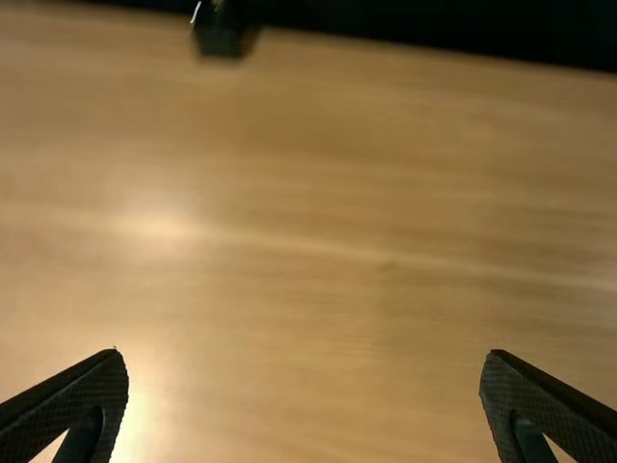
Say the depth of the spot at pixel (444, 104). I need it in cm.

37.8 cm

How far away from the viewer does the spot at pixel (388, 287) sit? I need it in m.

0.327 m

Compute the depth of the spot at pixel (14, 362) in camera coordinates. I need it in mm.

304 mm

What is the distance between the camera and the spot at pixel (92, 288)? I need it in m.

0.321 m

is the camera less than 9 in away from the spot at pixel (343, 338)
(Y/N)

N

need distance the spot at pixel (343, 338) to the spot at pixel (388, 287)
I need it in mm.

58 mm

